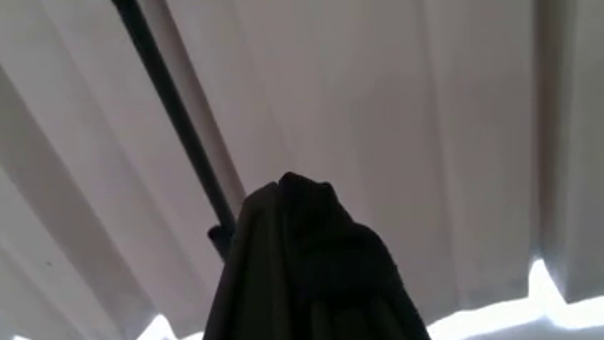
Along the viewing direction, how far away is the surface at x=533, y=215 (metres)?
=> 1.160m
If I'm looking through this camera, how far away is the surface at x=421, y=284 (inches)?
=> 49.6in
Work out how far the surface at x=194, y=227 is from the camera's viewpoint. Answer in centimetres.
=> 121.6cm
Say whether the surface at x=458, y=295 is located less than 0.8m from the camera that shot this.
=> no
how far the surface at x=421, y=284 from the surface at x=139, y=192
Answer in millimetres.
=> 665mm
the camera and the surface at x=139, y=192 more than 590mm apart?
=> yes
